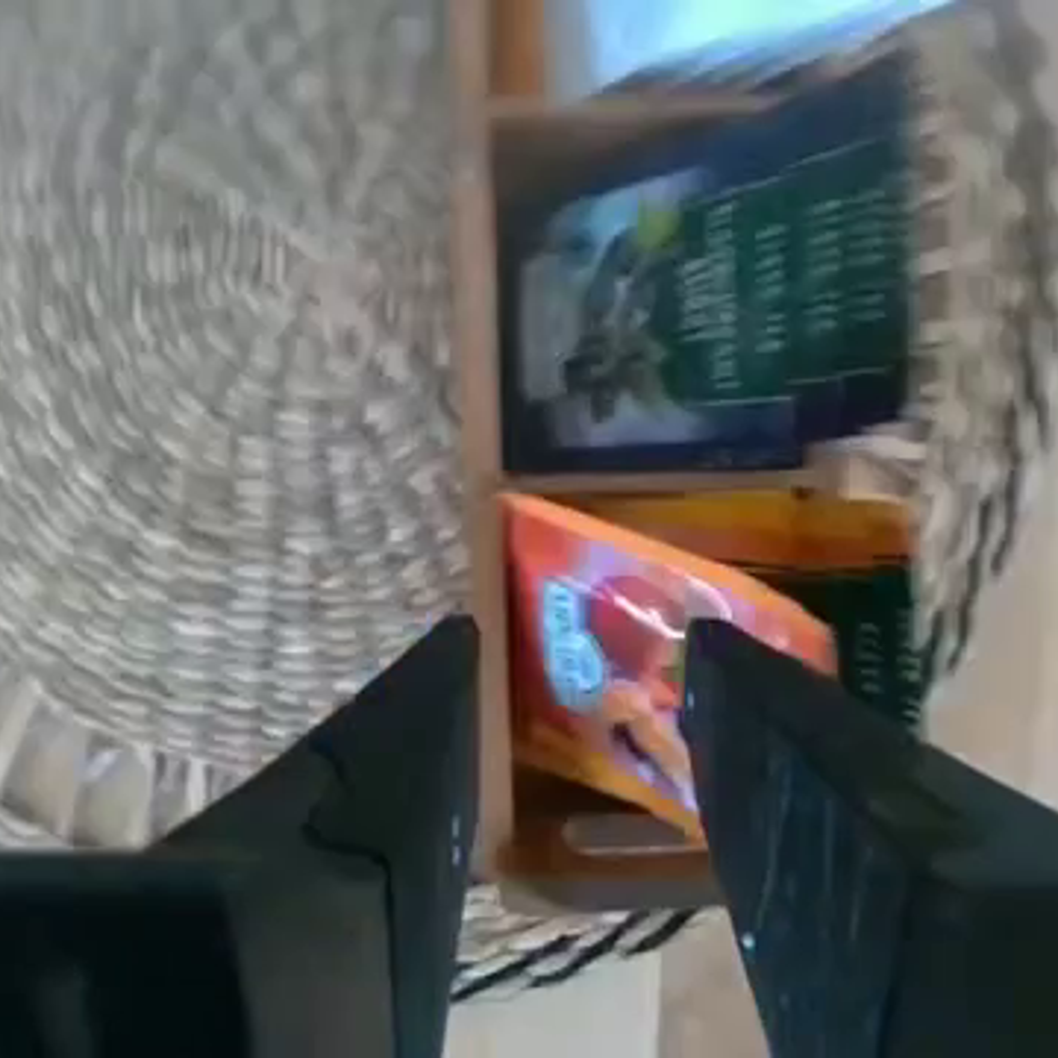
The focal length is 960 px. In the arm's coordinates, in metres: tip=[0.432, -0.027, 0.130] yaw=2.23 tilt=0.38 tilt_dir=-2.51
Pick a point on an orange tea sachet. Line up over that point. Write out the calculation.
Orange tea sachet: at (650, 674)
Spot straight below the gripper: (546, 634)
Offset right in the picture ≈ 0.019 m
Offset up in the picture ≈ -0.007 m
Picture right, in the arm's axes = (cos(yaw), sin(yaw)) = (cos(2.23), sin(2.23)) = (-0.612, 0.790)
Picture up, in the arm's axes = (-sin(yaw), cos(yaw)) = (-0.790, -0.612)
Move = offset right × picture right + offset up × picture up = 0.019 × (-0.612, 0.790) + (-0.007) × (-0.790, -0.612) = (-0.006, 0.019) m
Goal = tip + move = (0.432, -0.027) + (-0.006, 0.019) = (0.426, -0.008) m
Length of the move = √((-0.006)² + 0.019²) = 0.01992 m
Lined up already (within 0.02 m)? 0.01992 < 0.02, so yes
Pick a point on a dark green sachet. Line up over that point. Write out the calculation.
Dark green sachet: at (736, 301)
Spot straight below the gripper: (546, 634)
Offset right in the picture ≈ 0.035 m
Offset up in the picture ≈ 0.064 m
Picture right, in the arm's axes = (cos(yaw), sin(yaw)) = (cos(2.23), sin(2.23)) = (-0.612, 0.790)
Picture up, in the arm's axes = (-sin(yaw), cos(yaw)) = (-0.790, -0.612)
Move = offset right × picture right + offset up × picture up = 0.035 × (-0.612, 0.790) + 0.064 × (-0.790, -0.612) = (-0.072, -0.012) m
Goal = tip + move = (0.432, -0.027) + (-0.072, -0.012) = (0.360, -0.039) m
Length of the move = √((-0.072)² + (-0.012)²) = 0.073 m
Lined up already (within 0.02 m)? 0.073 ≥ 0.02, so no
